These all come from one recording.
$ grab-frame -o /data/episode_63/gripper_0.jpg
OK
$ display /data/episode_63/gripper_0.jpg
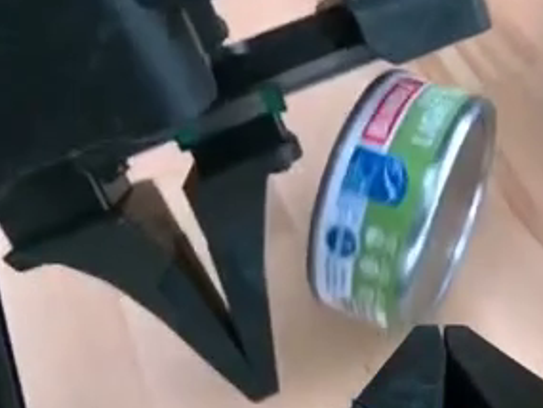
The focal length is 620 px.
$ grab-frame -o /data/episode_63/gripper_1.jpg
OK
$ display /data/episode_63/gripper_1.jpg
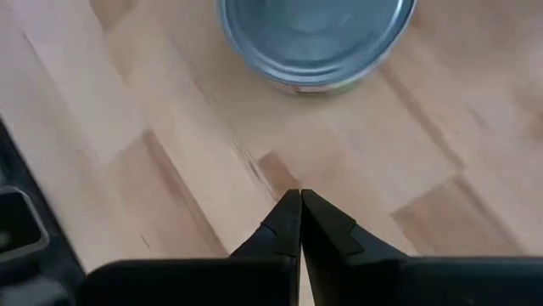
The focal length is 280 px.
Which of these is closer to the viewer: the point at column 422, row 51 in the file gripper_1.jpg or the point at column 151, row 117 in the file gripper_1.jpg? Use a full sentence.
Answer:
Between the point at column 422, row 51 in the file gripper_1.jpg and the point at column 151, row 117 in the file gripper_1.jpg, the one more in the foreground is the point at column 422, row 51 in the file gripper_1.jpg.
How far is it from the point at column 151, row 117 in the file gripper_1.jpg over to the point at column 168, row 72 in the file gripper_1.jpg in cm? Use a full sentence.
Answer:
The segment joining the point at column 151, row 117 in the file gripper_1.jpg and the point at column 168, row 72 in the file gripper_1.jpg has a length of 3.0 centimetres.
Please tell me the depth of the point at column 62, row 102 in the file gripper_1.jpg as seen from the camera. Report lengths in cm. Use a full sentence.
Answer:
The point at column 62, row 102 in the file gripper_1.jpg has a depth from the camera of 18.6 centimetres.
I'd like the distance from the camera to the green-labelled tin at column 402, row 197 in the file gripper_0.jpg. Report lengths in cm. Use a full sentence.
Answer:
The camera is separated from the green-labelled tin at column 402, row 197 in the file gripper_0.jpg by 17.0 centimetres.
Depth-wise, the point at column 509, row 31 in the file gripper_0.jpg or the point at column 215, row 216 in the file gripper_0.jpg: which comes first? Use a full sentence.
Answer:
Comparing how far the point at column 509, row 31 in the file gripper_0.jpg and the point at column 215, row 216 in the file gripper_0.jpg are from the camera, the nearer is the point at column 215, row 216 in the file gripper_0.jpg.
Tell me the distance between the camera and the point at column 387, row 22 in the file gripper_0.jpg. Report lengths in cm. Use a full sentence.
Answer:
The distance between the lens and the point at column 387, row 22 in the file gripper_0.jpg is 14.9 centimetres.
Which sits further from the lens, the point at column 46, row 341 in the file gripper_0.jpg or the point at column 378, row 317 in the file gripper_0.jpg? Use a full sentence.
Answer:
Of the two, the point at column 378, row 317 in the file gripper_0.jpg and the point at column 46, row 341 in the file gripper_0.jpg, the farther is the point at column 46, row 341 in the file gripper_0.jpg.
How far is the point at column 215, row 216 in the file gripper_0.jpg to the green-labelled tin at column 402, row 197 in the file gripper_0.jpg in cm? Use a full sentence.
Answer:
Between the point at column 215, row 216 in the file gripper_0.jpg and the green-labelled tin at column 402, row 197 in the file gripper_0.jpg, the distance is 5.1 centimetres.
